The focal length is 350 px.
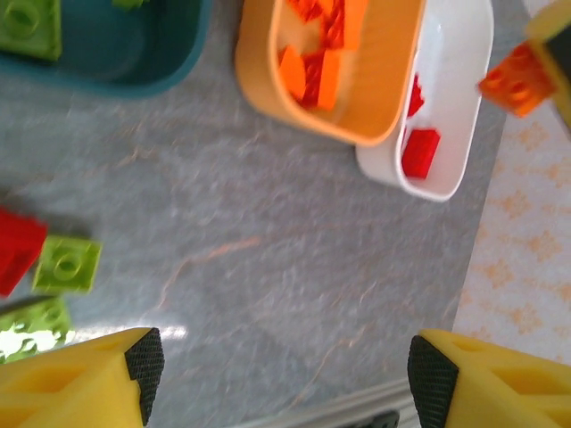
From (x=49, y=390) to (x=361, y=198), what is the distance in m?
0.386

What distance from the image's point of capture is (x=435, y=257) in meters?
0.580

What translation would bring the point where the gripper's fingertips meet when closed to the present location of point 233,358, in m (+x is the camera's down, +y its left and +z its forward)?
(0.103, 0.047, 0.244)

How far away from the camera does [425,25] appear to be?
43.7 cm

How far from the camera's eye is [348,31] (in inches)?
12.22

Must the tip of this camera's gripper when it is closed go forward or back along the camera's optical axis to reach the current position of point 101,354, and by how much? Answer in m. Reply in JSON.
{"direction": "back", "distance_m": 0.021}

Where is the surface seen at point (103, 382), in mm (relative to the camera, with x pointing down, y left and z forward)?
(31, 33, 65)

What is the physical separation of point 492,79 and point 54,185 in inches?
10.41

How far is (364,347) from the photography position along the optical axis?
48.7 centimetres

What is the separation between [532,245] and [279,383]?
0.555 metres

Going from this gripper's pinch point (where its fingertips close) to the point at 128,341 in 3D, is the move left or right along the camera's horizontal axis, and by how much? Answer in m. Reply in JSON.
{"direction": "left", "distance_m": 0.036}

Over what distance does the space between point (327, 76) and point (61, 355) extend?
0.289 m

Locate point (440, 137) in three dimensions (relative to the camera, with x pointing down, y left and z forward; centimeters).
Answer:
(-9.9, -20.5, 45.0)

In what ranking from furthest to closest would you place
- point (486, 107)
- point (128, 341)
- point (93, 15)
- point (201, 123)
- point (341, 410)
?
point (486, 107), point (341, 410), point (201, 123), point (93, 15), point (128, 341)

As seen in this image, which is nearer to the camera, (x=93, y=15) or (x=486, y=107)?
(x=93, y=15)

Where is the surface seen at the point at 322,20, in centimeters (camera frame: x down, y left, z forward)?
(-18.0, -3.8, 32.4)

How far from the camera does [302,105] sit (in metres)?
0.317

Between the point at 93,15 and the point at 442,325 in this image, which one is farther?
the point at 442,325

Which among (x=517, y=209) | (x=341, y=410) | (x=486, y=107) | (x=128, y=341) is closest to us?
(x=128, y=341)

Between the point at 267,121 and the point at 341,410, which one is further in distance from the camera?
the point at 341,410

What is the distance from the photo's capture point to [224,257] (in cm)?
31.0

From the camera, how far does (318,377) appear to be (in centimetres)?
43.1

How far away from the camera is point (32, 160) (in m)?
0.209

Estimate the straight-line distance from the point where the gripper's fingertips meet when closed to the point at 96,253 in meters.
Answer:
0.174

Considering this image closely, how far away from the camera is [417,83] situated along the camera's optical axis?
1.357 feet

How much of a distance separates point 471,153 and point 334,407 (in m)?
0.466

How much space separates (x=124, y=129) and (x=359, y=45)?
247mm
